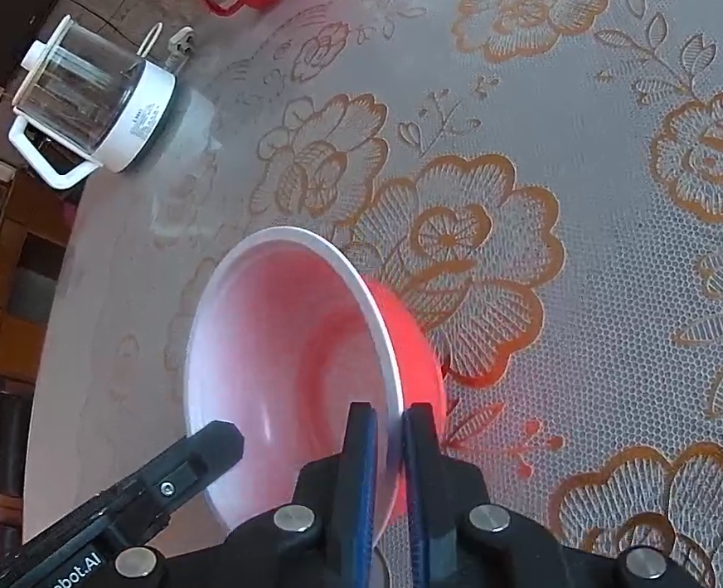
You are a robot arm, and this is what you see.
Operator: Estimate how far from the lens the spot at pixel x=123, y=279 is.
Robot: About 42.3cm.
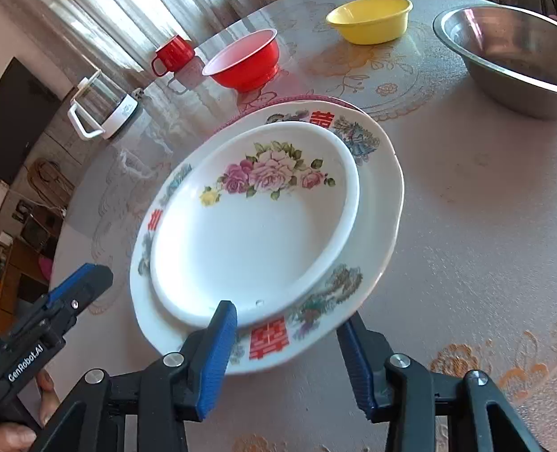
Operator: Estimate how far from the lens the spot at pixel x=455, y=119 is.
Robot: About 16.9cm.
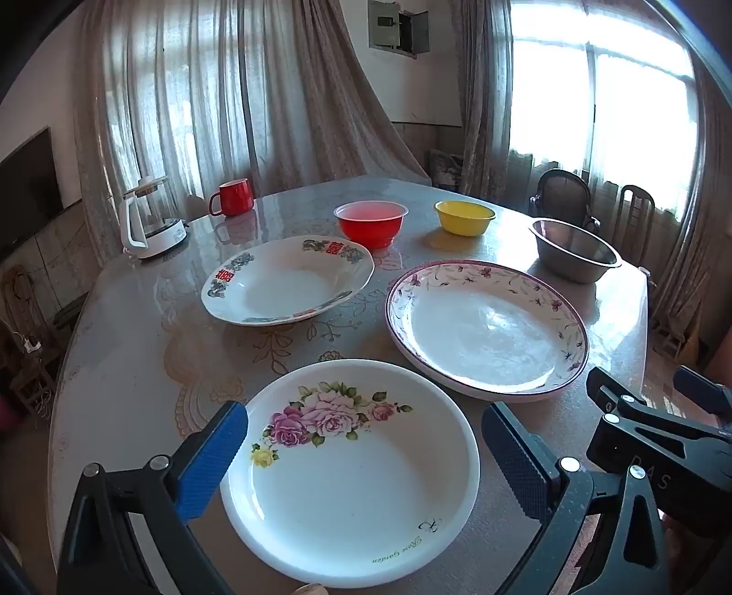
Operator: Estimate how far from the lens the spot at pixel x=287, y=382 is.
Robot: About 19.0cm.
